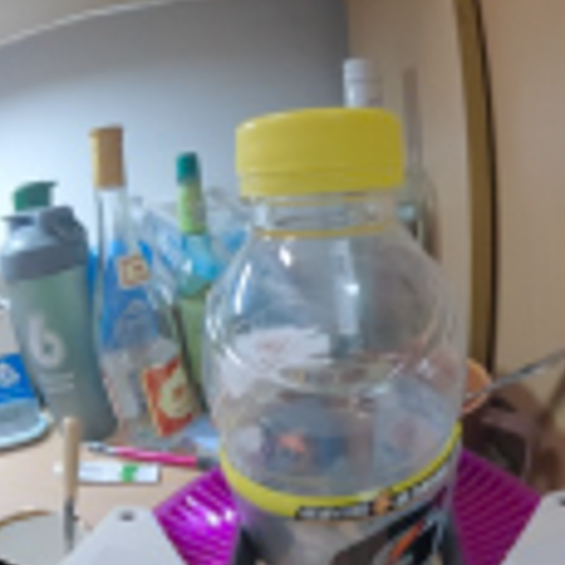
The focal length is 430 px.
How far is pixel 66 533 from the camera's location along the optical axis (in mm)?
188

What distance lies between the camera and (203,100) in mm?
581

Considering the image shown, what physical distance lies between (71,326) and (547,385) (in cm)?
38.2

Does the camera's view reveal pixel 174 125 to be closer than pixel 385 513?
No

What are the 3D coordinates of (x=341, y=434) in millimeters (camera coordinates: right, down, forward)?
(10, 27, 73)

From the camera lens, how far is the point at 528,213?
0.247 m

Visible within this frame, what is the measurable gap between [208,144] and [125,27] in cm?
24.0

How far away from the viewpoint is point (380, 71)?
40.9cm

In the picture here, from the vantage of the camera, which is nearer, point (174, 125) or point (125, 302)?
point (125, 302)

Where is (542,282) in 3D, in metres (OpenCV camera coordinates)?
(0.167, 0.000, 0.241)

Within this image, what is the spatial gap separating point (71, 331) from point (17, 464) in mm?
157

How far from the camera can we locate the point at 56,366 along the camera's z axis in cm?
35.0

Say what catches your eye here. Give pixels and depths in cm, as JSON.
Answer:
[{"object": "bottle", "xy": [331, 395], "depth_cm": 7.3}]

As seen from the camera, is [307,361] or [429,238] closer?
[307,361]

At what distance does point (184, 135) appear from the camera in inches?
23.34

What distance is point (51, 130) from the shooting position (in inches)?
22.19

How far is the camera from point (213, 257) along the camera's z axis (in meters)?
0.403

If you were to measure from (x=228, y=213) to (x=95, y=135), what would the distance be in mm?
153
